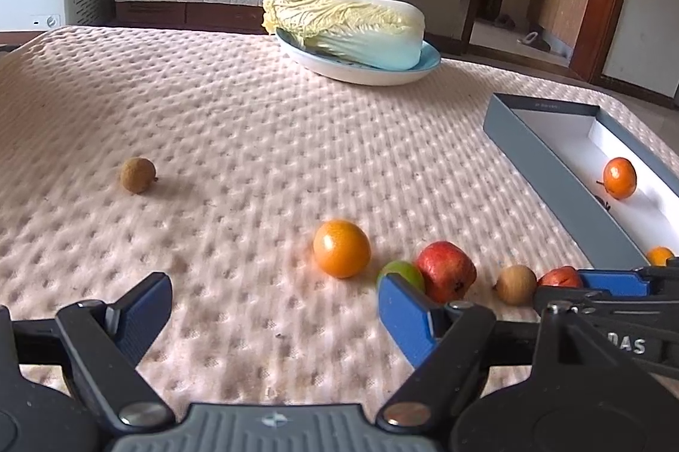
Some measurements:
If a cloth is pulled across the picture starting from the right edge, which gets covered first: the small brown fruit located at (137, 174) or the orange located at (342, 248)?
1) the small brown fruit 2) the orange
2
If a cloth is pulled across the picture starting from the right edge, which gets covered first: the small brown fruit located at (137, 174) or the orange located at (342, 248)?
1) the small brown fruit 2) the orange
2
